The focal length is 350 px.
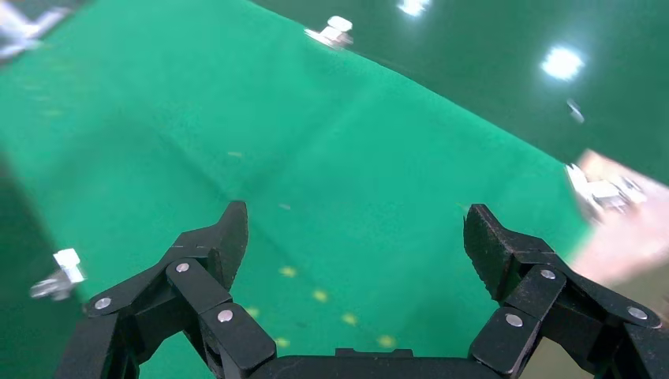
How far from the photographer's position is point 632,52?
0.482m

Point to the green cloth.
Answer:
[315, 158]
